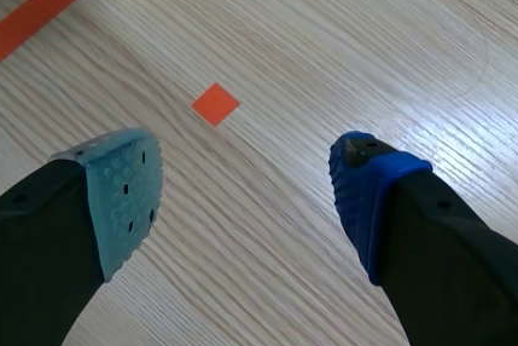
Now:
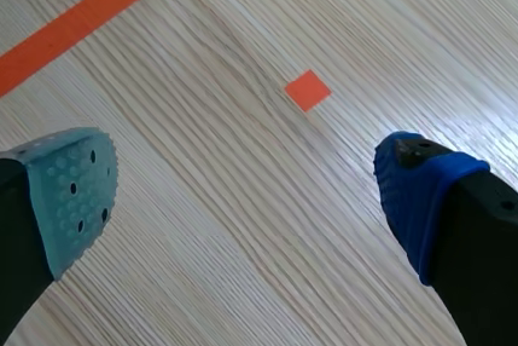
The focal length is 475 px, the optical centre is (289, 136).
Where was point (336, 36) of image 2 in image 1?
[239, 47]
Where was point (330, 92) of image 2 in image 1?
[238, 103]
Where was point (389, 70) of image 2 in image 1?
[296, 74]
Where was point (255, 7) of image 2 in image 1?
[155, 28]
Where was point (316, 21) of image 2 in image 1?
[218, 34]
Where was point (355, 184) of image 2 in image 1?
[272, 191]
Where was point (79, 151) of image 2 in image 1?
on the gripper
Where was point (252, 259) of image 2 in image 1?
[174, 281]
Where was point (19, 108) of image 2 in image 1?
out of view
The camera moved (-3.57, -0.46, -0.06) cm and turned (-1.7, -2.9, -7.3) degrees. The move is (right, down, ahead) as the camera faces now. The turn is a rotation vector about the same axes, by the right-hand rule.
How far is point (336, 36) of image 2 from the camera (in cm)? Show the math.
Match in image 1: (239, 47)
Lens distortion: small
Corrected for the turn = (239, 47) rotated by (1.7, 2.9, 7.3) degrees = (276, 29)
Parallax in x = 276 - 336 = -60 px
Pixels from centre = 276 - 289 = -13 px
Depth = (focal length × move right - pixels from centre × move ahead) / parallax = (475 × (-3.57) - (-13) × (-0.06)) / (-60) = (-1695.75 - 0.78) / (-60) = -1696.53 / (-60) = 28.3 cm
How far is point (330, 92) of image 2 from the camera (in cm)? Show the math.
Match in image 1: (238, 103)
Lens distortion: small
Corrected for the turn = (238, 103) rotated by (1.7, 2.9, 7.3) degrees = (268, 84)
Parallax in x = 268 - 330 = -62 px
Pixels from centre = 268 - 289 = -21 px
Depth = (focal length × move right - pixels from centre × move ahead) / parallax = (475 × (-3.57) - (-21) × (-0.06)) / (-62) = (-1695.75 - 1.26) / (-62) = -1697.01 / (-62) = 27.4 cm
